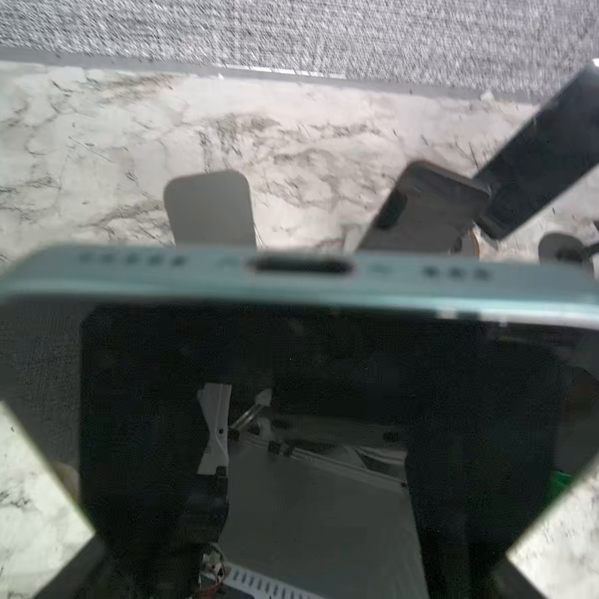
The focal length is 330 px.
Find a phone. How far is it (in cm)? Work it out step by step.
Position in the image: (598, 111)
Edge pixels: (530, 120), (578, 180)
Apparent size = √((578 − 530)² + (180 − 120)²) = 77 px
Actual size ≈ 6.8 cm
Distance = focal length × actual size / apparent size = 330 × 6.8 / 77 = 29.1 cm
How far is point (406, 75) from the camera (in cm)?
51.8
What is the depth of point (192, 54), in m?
0.47
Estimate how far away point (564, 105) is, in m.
0.29
